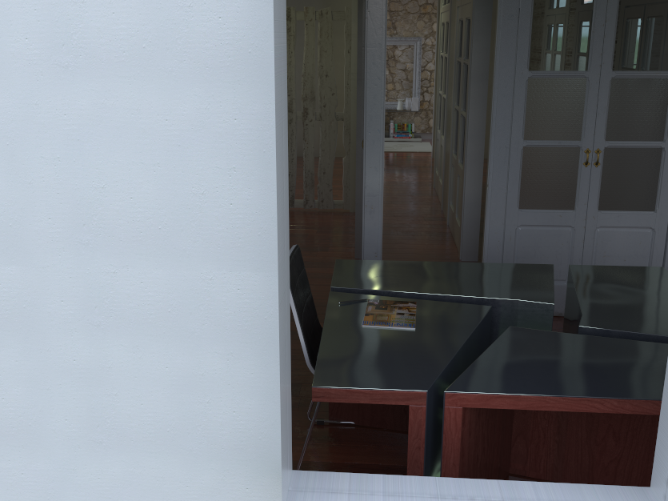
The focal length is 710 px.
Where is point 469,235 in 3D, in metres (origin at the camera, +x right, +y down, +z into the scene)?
(1.12, -0.12, 5.92)

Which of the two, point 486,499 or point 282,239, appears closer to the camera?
point 282,239

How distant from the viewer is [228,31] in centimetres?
163

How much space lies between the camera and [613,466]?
117 inches

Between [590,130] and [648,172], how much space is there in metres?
0.47

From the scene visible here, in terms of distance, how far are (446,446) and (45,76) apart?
1754mm

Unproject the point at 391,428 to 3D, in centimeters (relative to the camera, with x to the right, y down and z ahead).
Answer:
(27, 85, 344)

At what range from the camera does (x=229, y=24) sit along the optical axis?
64.0 inches

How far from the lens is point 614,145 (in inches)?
176

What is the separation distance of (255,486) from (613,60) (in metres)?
3.54

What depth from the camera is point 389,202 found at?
8020 millimetres

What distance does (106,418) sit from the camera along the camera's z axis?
1951 millimetres

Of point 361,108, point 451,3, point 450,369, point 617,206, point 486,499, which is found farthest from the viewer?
point 451,3

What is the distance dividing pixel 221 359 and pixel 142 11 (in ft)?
2.94

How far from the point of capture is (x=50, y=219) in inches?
70.5

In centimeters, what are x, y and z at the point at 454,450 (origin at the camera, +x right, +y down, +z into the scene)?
(42, 69, 251)

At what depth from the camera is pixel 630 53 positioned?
432 cm

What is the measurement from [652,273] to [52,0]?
313 cm

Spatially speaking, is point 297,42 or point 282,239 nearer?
point 282,239

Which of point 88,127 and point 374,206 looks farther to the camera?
point 374,206

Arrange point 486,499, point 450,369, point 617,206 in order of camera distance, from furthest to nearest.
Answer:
point 617,206 > point 450,369 > point 486,499

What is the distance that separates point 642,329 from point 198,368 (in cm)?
196

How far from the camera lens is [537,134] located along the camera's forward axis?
4.50 meters
